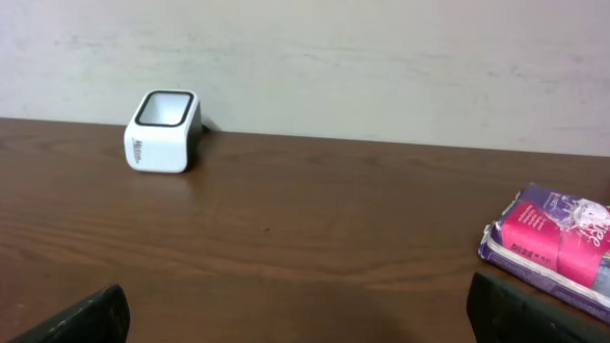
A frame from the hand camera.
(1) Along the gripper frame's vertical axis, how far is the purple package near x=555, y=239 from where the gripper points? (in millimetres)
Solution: Down by 102mm.
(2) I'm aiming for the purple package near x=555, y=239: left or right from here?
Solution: right
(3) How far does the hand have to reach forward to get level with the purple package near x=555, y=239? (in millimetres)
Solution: Approximately 189mm.
